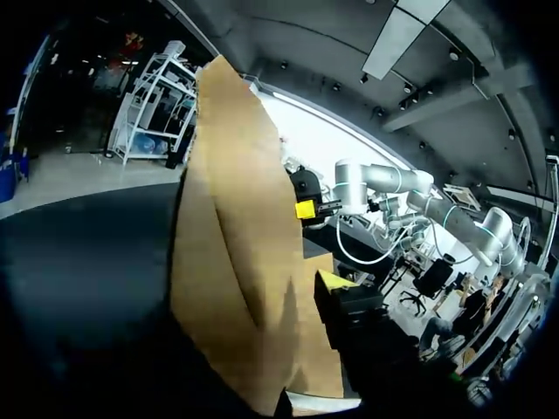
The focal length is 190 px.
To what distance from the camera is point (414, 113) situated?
2267 millimetres

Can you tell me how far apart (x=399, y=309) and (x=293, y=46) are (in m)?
5.25

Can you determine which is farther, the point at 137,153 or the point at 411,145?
the point at 411,145

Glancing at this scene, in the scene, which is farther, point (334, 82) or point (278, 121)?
point (278, 121)

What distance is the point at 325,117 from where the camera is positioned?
4.43 metres

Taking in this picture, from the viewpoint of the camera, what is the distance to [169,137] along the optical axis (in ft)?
9.26

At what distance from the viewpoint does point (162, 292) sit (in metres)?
0.21

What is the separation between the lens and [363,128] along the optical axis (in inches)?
157.95

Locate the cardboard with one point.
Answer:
[237,245]

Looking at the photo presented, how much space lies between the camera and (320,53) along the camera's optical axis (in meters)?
2.67

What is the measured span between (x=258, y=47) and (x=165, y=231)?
4.94 meters

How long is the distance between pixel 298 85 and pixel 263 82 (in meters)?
0.95

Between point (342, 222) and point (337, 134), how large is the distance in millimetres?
3792

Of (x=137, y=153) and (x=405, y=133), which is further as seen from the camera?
(x=405, y=133)

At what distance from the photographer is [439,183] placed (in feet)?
12.54

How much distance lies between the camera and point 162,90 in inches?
84.27

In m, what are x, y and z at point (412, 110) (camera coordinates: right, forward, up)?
(2.253, 2.258, 1.619)

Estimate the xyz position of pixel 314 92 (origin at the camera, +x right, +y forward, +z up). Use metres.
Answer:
(0.853, 4.025, 2.846)
